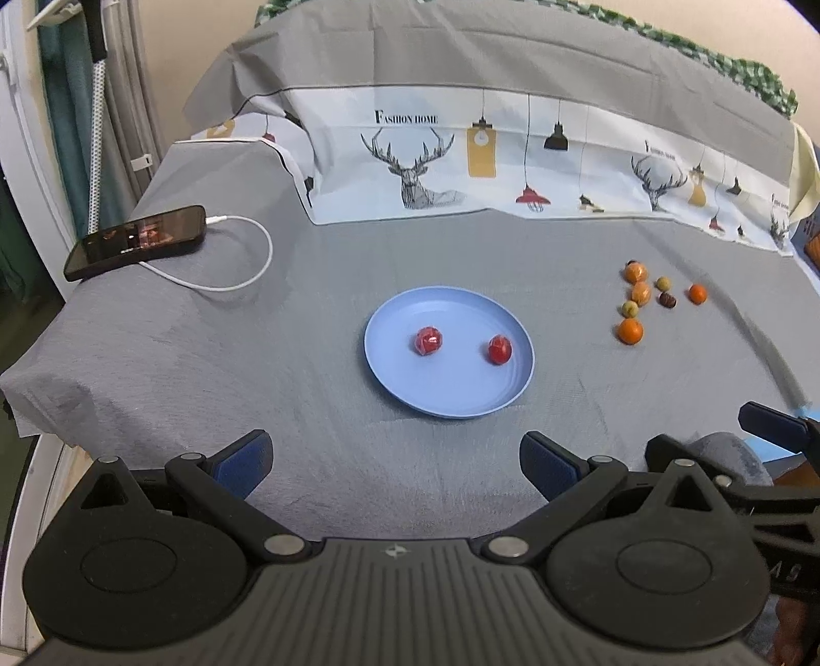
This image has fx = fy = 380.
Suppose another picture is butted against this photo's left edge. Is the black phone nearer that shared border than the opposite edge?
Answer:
yes
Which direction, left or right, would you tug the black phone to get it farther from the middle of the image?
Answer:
left
